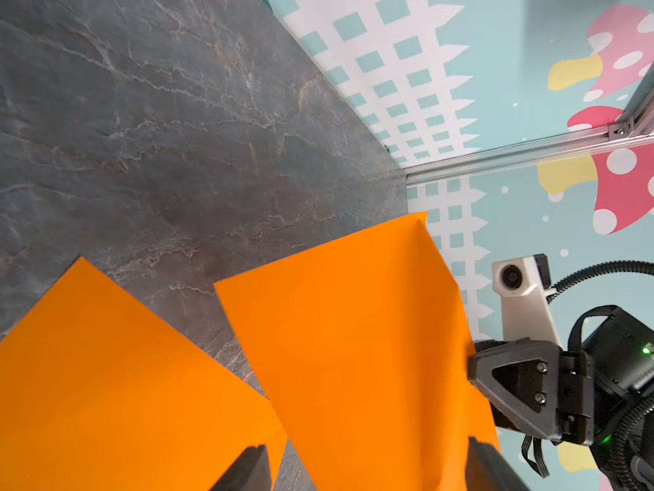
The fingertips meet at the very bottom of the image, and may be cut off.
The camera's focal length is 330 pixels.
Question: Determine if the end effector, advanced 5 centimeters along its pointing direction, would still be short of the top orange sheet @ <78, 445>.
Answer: No

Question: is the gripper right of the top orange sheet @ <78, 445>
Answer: Yes

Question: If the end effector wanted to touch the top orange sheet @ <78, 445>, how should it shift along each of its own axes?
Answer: Left by 12.2 centimeters / down by 3.3 centimeters / forward by 3.2 centimeters

